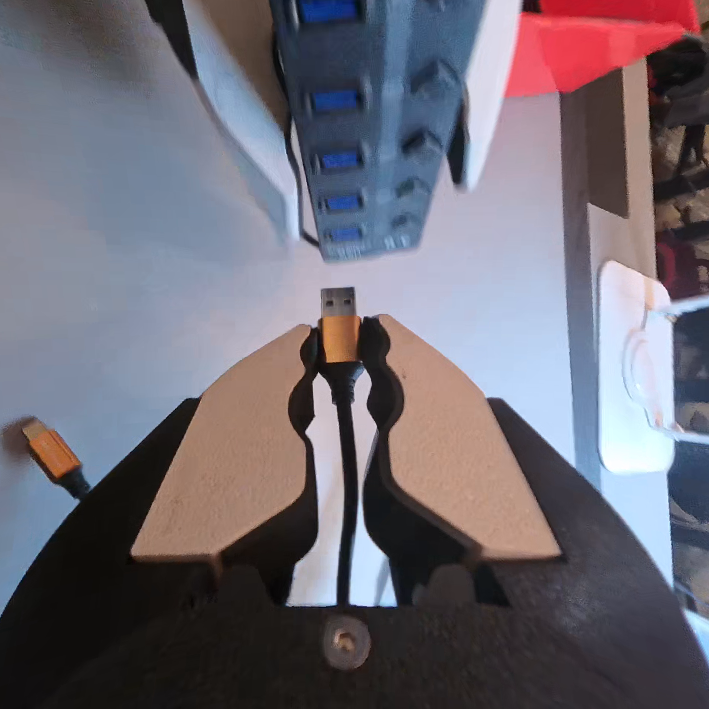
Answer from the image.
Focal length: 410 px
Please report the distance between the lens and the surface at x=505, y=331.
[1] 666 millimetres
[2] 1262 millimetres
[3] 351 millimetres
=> [3] 351 millimetres
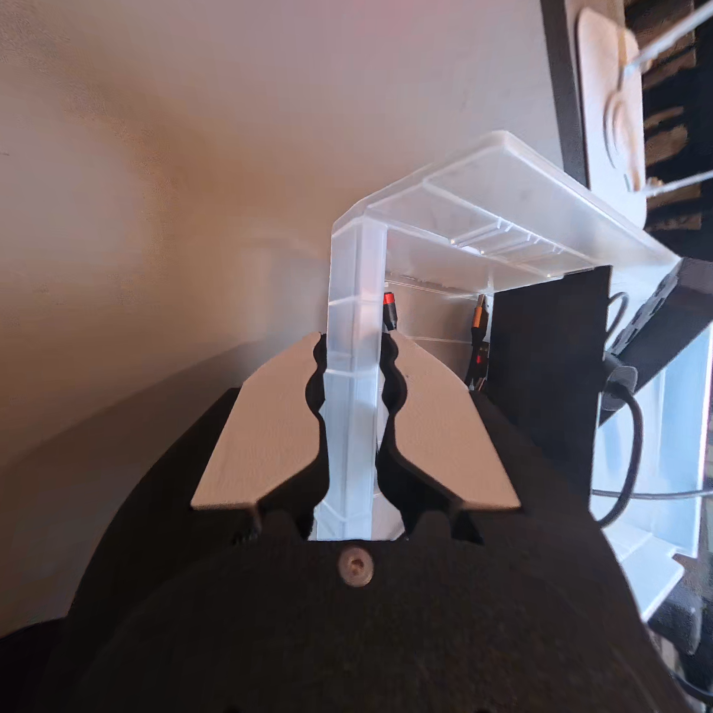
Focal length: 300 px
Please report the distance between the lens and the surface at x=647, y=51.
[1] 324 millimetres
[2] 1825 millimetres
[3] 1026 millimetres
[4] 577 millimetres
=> [1] 324 millimetres
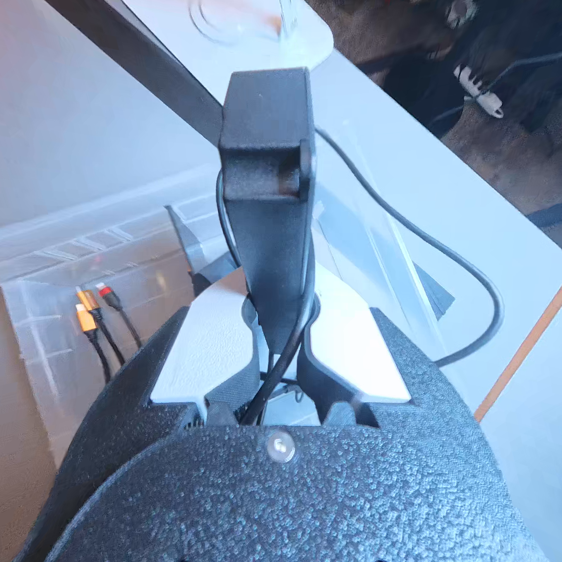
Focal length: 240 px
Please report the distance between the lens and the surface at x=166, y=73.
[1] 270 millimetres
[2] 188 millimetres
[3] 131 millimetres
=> [1] 270 millimetres
